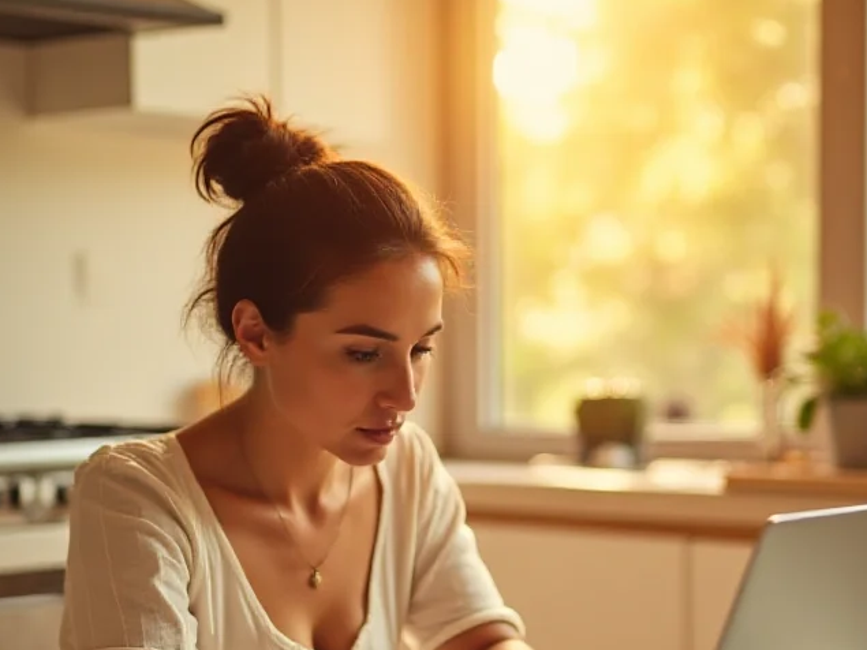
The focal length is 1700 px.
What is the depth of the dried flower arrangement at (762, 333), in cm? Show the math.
Edges: (773, 270), (773, 379)
True span: about 21.2 cm
Span in pixels = 379 - 270 = 109 px
Distance from the camera = focal length * true span / span in pixels = 1700 * 21.2 / 109 = 330.6 cm
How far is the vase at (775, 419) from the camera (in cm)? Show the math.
Edges: (771, 378), (774, 460)
True span: about 16.0 cm
Span in pixels = sqrt((774 - 771)^2 + (460 - 378)^2) = 82 px
Distance from the camera = focal length * true span / span in pixels = 1700 * 16.0 / 82 = 331.7 cm
